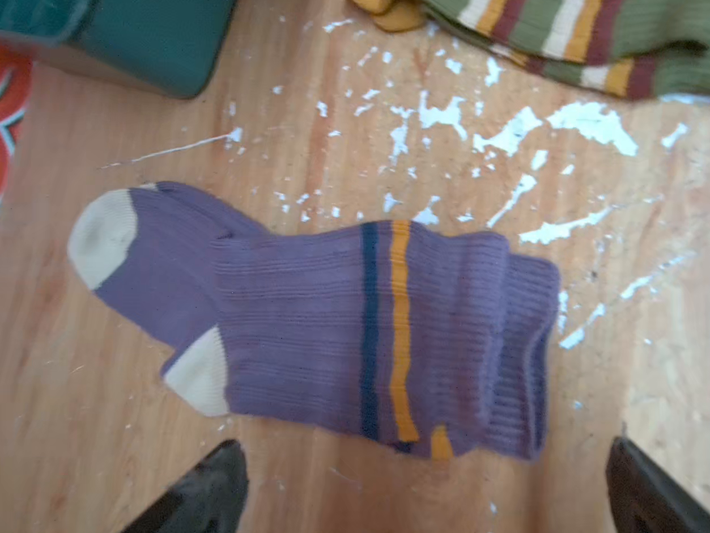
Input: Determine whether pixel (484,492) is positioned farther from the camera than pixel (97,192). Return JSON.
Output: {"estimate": false}
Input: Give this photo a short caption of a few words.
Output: Folded purple striped socks on worn wood
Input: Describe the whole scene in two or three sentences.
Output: Folded purple socks with cream patches and dark blue and yellow stripes lie on a wooden surface with many pale scuffed patches. Green striped fabric is at the upper right, a teal object is at the upper left, and a bit of something red and white shows at the left edge. Two dark, blurry gripper tips are visible at the bottom.
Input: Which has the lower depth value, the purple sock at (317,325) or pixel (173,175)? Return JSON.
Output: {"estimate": "purple sock at (317,325)"}
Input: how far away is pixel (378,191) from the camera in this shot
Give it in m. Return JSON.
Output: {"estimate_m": 0.209}
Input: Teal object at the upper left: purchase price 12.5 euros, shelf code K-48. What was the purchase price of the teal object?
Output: The teal object's purchase price was 12.5 euros.
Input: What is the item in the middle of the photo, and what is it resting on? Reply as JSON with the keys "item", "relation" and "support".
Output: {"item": "folded purple socks", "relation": "on", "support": "worn wooden surface"}
